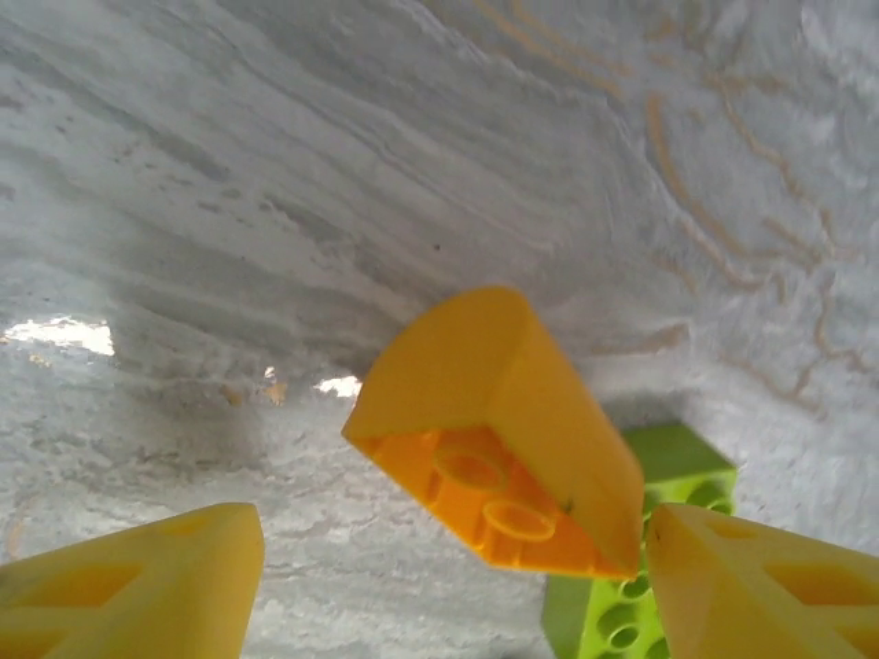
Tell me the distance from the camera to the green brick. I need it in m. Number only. 0.122
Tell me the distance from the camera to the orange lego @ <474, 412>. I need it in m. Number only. 0.073
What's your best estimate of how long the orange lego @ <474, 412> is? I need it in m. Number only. 0.056
